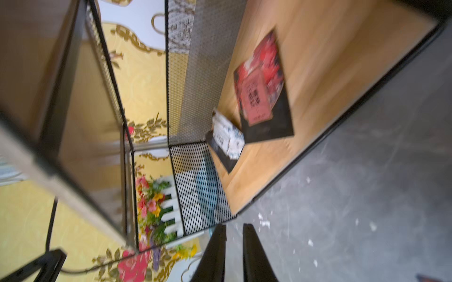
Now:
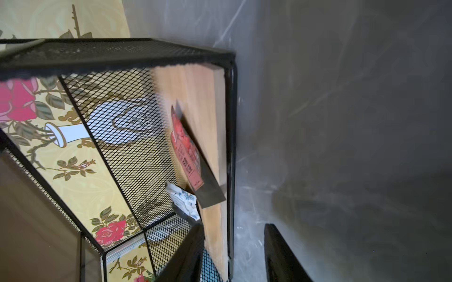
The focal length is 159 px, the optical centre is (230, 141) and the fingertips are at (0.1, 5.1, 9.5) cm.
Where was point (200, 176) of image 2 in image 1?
[270, 109]
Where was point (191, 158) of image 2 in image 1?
[268, 90]
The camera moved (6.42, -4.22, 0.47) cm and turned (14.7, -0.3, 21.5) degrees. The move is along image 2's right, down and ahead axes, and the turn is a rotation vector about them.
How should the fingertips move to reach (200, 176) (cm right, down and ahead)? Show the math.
In image 1: (270, 109)
Lens distortion: small
With the camera's turn undone = (270, 109) rotated by (-14.7, 0.3, -21.5) degrees = (263, 137)
Disparity in x = 263 - 200 = 63 px
Pixels from centre = 263 - 230 = 33 px
Depth = (focal length * move right - pixels from centre * move ahead) / disparity = (159 * 6.42 - 33 * 0.47) / 63 = (1020.78 - 15.51) / 63 = 1005.27 / 63 = 16.0 cm
Right of the camera ≈ -3.0 cm
Down from the camera ≈ 3.2 cm
From the fingertips = (right, down, depth) - fingertips = (-3.0, 3.2, 16.0) - (0.1, 5.1, 9.5) = (-3.1, -1.9, 6.5) cm
Is that point where the fingertips would close? no
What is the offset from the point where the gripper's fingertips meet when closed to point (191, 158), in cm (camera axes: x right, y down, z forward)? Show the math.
In image 1: (268, 90)
Lens distortion: small
With the camera's turn undone = (268, 90) rotated by (-14.7, 0.3, -21.5) degrees = (254, 122)
Disparity in x = 254 - 191 = 63 px
Pixels from centre = 254 - 230 = 24 px
Depth = (focal length * move right - pixels from centre * move ahead) / disparity = (159 * 6.42 - 24 * 0.47) / 63 = (1020.78 - 11.28) / 63 = 1009.5 / 63 = 16.0 cm
Right of the camera ≈ -3.9 cm
Down from the camera ≈ 1.5 cm
From the fingertips = (right, down, depth) - fingertips = (-3.9, 1.5, 16.0) - (0.1, 5.1, 9.5) = (-4.0, -3.6, 6.5) cm
Is that point where the fingertips would close? no
